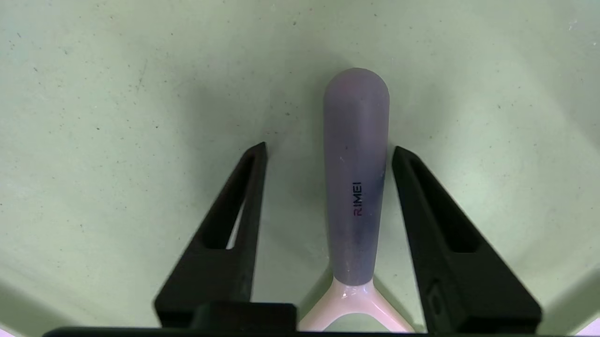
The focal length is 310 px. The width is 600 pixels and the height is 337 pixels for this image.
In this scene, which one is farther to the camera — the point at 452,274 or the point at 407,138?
the point at 407,138

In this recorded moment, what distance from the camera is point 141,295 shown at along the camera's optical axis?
0.455 ft

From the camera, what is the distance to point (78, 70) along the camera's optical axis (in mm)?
107

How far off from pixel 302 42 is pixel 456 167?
0.081 m

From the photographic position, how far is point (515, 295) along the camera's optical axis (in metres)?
0.076

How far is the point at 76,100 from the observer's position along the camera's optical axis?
110mm

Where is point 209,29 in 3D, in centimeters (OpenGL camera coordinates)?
(-3.3, 5.1, -10.8)

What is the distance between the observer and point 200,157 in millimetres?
120

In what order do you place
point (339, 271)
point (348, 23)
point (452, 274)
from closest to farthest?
point (452, 274)
point (348, 23)
point (339, 271)

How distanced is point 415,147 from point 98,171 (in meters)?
0.126

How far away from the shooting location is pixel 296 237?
132mm

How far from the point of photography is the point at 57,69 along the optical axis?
107 millimetres

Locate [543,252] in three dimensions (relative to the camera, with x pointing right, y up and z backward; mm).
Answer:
(114, -38, -143)

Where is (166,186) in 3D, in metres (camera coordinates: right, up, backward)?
(-0.055, -0.006, -0.123)

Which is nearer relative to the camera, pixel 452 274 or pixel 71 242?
pixel 452 274

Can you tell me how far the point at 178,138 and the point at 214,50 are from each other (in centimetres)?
3.6

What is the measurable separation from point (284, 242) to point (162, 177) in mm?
57

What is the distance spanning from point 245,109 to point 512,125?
108mm

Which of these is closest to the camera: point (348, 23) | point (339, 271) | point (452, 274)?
point (452, 274)

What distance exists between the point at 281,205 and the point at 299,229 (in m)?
0.014

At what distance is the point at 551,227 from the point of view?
0.457 ft

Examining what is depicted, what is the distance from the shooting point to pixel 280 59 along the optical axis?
112mm
